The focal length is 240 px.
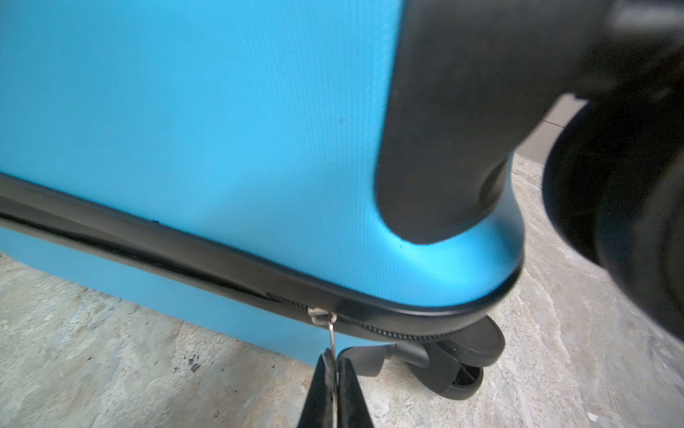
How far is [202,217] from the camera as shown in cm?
7.3

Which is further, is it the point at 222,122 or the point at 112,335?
the point at 112,335

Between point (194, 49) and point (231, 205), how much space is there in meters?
0.034

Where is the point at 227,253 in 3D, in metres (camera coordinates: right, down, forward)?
(-0.033, 0.008, 0.077)

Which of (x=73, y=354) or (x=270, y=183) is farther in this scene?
(x=73, y=354)

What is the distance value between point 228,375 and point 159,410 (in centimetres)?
4.4

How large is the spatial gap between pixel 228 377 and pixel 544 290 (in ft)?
1.012

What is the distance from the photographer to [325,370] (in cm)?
8.1

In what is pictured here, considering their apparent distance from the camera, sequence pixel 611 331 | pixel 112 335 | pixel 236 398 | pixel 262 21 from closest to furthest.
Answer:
pixel 262 21 < pixel 236 398 < pixel 112 335 < pixel 611 331

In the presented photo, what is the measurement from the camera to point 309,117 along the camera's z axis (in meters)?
0.048

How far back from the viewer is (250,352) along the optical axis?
7.24 inches

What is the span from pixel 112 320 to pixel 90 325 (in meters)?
0.015

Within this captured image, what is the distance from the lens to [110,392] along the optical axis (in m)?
0.161

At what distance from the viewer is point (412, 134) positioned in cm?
4.8

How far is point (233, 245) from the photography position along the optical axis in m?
0.079

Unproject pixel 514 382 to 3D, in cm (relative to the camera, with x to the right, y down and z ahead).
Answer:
(14.4, 11.4, 18.7)

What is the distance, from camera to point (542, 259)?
279mm
